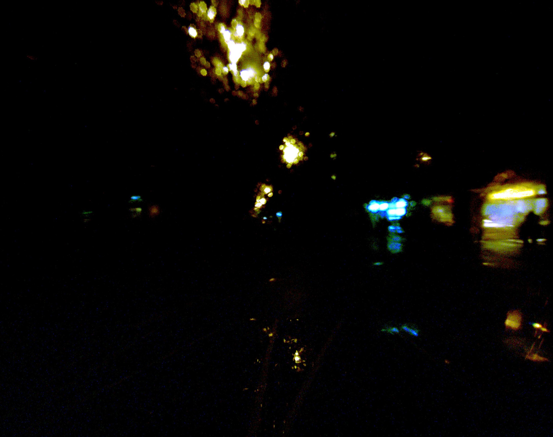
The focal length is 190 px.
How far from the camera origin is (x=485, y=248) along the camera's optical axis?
32.0ft

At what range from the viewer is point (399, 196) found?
1680cm

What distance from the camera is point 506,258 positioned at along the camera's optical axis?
7.78 m

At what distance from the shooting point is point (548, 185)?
8.31m

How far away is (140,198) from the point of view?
15.6 meters

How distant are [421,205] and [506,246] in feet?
19.0

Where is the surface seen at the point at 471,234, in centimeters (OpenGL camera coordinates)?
(1123, -82, -1127)

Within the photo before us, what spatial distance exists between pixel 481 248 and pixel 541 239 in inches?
75.4

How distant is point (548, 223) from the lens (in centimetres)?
832

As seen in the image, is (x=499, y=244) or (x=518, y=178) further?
(x=499, y=244)

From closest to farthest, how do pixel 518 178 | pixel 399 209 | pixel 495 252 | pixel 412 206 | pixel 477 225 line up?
1. pixel 495 252
2. pixel 518 178
3. pixel 477 225
4. pixel 412 206
5. pixel 399 209

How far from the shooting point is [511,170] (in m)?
9.58

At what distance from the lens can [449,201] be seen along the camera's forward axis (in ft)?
40.5

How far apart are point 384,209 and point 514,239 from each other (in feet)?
28.2

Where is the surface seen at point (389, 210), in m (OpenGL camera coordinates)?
(10.40, 0.93, -18.01)

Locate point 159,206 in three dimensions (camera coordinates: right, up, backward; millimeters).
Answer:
(-9792, 1165, -16116)

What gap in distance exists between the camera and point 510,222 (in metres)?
11.8

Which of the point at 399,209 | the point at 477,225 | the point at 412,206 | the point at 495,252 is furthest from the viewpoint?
the point at 399,209

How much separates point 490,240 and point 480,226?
90 cm

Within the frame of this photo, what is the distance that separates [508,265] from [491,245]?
207 inches

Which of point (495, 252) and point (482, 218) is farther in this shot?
point (482, 218)

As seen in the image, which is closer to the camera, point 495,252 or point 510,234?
point 495,252

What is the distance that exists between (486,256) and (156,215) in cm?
2048
